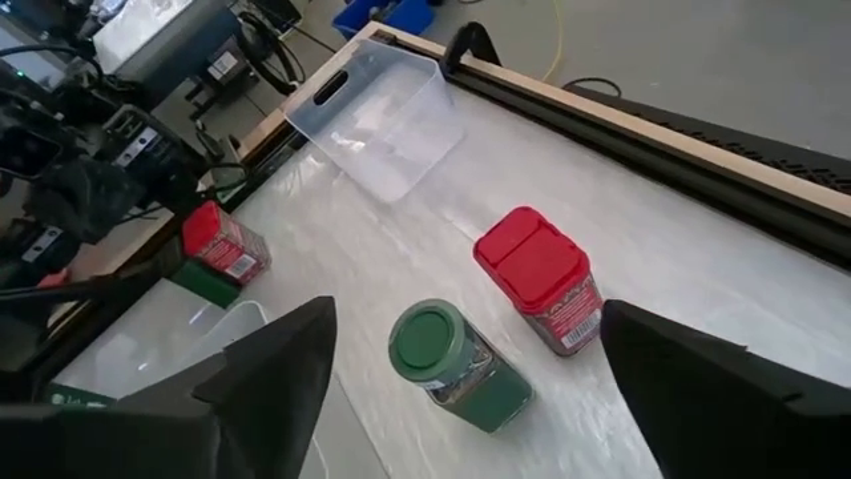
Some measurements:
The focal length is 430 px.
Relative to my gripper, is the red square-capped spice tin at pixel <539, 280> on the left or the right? Right.
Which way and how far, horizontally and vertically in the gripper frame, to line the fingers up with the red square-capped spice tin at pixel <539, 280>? 1.9 inches right, then 1.9 inches down.
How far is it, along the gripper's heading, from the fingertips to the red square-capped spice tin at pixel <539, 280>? 4.8 inches.
